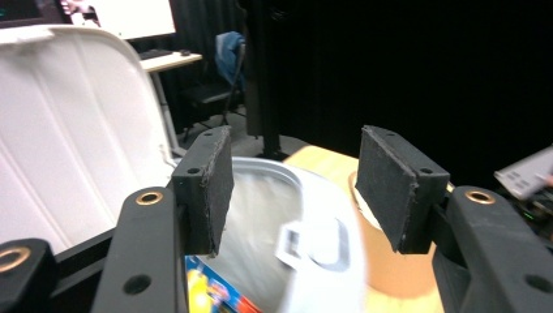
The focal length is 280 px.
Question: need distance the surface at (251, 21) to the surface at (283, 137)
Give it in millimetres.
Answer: 790 millimetres

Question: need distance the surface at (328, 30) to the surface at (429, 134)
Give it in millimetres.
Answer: 662 millimetres

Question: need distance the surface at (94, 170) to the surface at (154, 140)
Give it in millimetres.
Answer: 63 millimetres

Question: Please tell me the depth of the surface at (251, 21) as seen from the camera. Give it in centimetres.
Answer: 148.5 centimetres

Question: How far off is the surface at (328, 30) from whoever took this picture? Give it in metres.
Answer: 1.335 metres

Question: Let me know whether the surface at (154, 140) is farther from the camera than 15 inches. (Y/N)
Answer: N

